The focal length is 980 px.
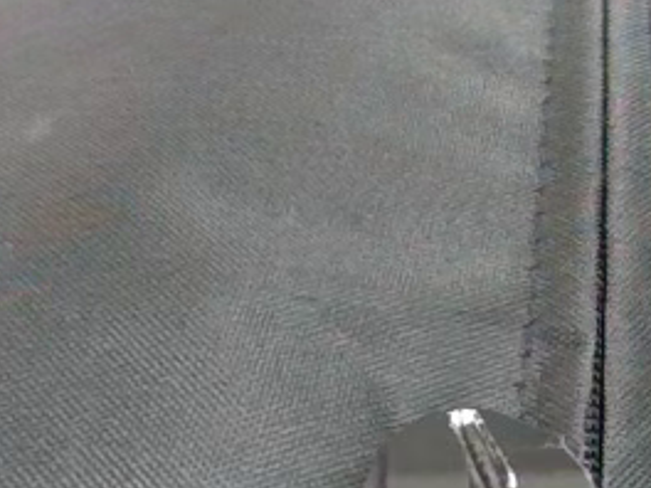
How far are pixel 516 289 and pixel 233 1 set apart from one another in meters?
0.077

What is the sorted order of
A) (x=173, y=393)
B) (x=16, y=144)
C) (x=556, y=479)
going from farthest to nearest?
1. (x=16, y=144)
2. (x=173, y=393)
3. (x=556, y=479)

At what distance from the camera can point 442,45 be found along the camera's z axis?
146mm

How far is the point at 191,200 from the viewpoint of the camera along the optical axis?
0.405 ft

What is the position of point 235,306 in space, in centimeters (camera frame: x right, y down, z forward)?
(-1.0, 0.7, 11.0)

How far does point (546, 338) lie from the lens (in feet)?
0.345

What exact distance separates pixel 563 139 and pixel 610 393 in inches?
1.64

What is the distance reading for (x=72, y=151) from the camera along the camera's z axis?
13.7 centimetres

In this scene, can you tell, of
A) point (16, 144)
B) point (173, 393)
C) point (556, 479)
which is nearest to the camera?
point (556, 479)

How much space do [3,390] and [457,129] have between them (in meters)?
0.067

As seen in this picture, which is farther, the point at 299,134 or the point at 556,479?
the point at 299,134

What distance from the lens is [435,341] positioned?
10.7cm

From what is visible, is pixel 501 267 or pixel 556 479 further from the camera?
pixel 501 267

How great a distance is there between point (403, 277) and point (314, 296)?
1.1cm

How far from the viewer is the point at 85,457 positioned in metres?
0.097

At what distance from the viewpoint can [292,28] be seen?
0.151 meters

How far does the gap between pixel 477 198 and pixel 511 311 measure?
19 millimetres

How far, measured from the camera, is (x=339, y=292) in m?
0.112

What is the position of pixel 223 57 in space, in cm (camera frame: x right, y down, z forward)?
(-1.5, -2.7, 14.8)

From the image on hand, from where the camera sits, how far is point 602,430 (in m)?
0.097

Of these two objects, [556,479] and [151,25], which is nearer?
[556,479]

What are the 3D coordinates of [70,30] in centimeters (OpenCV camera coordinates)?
(-4.3, -3.5, 16.9)
